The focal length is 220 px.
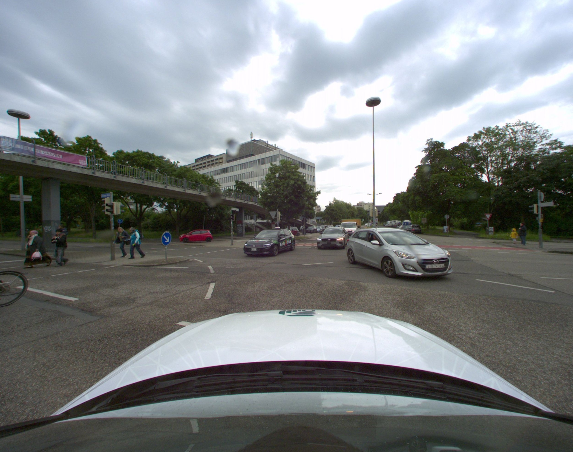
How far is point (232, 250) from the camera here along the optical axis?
15421mm

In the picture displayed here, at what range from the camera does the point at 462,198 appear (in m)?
29.2

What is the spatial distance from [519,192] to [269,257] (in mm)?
30472

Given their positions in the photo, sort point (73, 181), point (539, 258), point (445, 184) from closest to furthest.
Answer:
point (539, 258) < point (73, 181) < point (445, 184)

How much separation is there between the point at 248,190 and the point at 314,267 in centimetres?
4015

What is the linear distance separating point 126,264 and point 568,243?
29.6m

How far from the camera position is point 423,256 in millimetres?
5925

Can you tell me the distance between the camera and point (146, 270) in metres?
8.54

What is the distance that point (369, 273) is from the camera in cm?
698

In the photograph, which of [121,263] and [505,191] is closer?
[121,263]

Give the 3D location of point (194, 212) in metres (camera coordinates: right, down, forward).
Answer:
(-15.96, -2.38, 39.43)

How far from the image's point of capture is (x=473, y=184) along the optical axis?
29620 mm

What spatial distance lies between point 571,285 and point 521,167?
29.6 metres

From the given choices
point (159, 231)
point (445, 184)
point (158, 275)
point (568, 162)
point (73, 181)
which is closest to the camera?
point (158, 275)

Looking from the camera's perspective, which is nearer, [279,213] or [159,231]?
[279,213]

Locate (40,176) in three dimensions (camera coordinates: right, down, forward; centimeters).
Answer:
(-1567, -311, 1480)

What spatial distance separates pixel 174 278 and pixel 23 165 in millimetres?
14578

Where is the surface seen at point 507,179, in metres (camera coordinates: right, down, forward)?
(26.43, -5.55, 25.69)

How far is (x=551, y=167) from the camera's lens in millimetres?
23137

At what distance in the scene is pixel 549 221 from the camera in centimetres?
2425

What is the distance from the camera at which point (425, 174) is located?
32.7 m

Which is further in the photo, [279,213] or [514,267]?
[279,213]

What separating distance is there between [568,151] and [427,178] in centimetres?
1345
